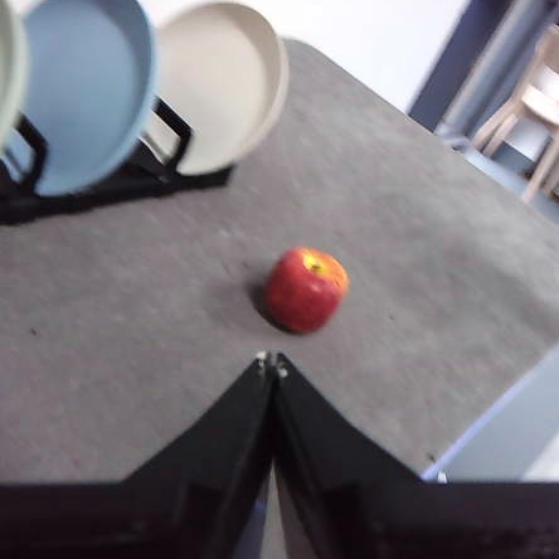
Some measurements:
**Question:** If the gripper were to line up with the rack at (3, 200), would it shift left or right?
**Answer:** left

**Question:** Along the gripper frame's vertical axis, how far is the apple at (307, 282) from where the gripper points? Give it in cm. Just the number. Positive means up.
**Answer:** -12.0

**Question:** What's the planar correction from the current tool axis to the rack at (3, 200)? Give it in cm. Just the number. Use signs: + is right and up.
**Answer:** -22.6, -5.2

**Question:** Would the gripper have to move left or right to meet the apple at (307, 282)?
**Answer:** right

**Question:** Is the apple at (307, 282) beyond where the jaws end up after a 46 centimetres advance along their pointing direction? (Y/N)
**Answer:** N

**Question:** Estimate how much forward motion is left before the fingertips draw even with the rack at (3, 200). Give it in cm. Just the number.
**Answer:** 35.4

